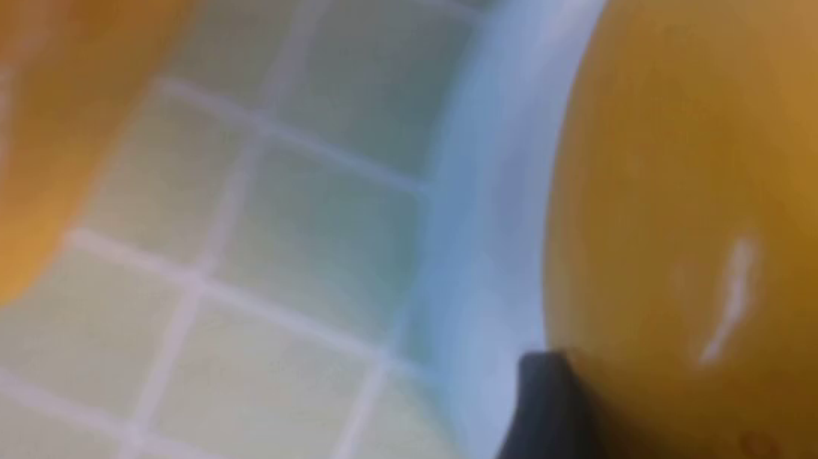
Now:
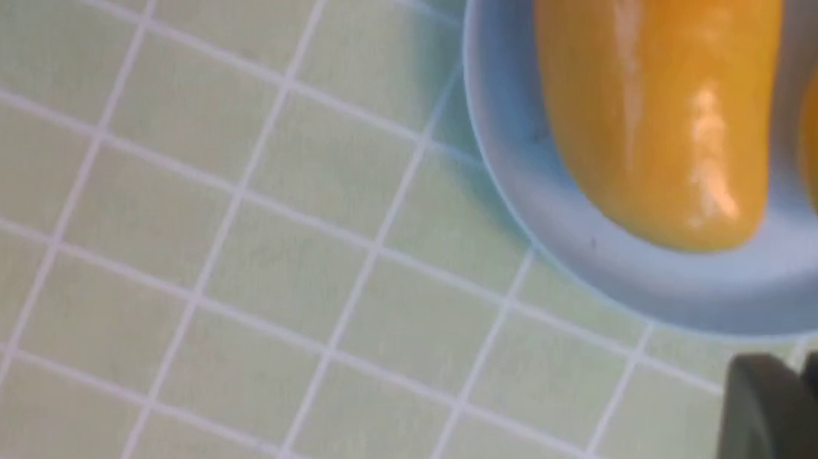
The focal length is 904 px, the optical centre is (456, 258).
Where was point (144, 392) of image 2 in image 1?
out of view
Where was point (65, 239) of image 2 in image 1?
out of view
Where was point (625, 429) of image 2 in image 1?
out of view
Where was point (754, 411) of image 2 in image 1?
on the gripper
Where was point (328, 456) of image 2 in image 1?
out of view
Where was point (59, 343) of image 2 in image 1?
out of view
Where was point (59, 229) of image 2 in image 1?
out of view
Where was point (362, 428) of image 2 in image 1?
out of view
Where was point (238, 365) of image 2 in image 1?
out of view
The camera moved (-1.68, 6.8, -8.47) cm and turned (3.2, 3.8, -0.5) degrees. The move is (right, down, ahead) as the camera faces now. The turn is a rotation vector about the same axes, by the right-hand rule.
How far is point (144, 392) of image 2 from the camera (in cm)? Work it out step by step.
Same point in image 1: out of view, so can't triangulate
Estimated depth: about 31.2 cm
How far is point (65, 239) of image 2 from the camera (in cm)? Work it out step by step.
Same point in image 1: out of view, so can't triangulate
Estimated depth: about 30.4 cm
